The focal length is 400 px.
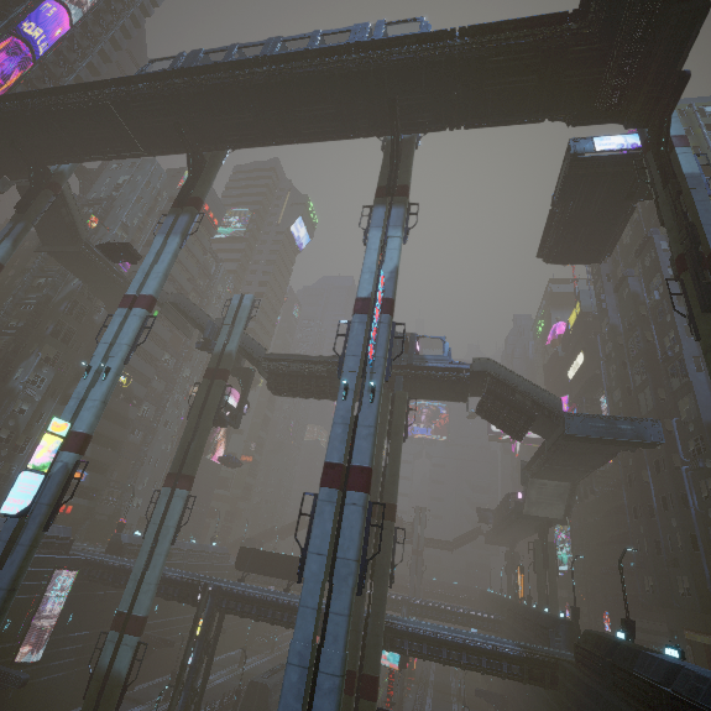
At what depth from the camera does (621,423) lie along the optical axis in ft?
90.7

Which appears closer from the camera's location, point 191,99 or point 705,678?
point 705,678

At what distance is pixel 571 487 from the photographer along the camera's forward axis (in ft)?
143

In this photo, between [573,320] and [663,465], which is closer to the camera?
[663,465]

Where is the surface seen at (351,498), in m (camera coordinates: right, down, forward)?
(-0.17, 6.01, 16.85)

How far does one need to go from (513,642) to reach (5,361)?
5306 cm

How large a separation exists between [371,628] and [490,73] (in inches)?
1294

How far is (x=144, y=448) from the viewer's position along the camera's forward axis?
5686 centimetres

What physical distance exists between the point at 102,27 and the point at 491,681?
104m

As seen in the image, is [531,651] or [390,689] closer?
[531,651]

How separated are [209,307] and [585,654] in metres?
69.1

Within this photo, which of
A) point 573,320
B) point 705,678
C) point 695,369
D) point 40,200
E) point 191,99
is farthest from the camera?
point 573,320

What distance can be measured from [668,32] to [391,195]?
1551 cm

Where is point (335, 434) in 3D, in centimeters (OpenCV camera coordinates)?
(-93, 361, 1832)

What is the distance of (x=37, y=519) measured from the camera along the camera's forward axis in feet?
62.7

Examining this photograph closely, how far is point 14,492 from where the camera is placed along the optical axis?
18523 mm

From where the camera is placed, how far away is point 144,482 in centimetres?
5991

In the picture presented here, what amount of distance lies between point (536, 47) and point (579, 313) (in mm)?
47455

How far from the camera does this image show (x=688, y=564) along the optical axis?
2998 cm

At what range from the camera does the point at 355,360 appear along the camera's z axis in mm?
19954

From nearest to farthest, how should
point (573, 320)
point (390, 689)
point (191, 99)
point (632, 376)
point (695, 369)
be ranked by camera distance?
1. point (191, 99)
2. point (695, 369)
3. point (390, 689)
4. point (632, 376)
5. point (573, 320)

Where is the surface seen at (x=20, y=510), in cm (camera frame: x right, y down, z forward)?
(-1586, 728, 1885)

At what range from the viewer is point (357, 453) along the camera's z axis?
17.7 metres
